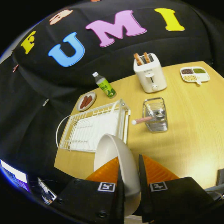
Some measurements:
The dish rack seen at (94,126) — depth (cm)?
53.7 centimetres
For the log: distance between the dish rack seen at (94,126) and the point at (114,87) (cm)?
35.6 centimetres
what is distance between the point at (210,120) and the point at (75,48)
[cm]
93.9 centimetres
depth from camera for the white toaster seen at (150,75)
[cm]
37.6 centimetres
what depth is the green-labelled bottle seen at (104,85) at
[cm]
54.7 centimetres
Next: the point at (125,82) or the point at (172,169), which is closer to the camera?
the point at (172,169)
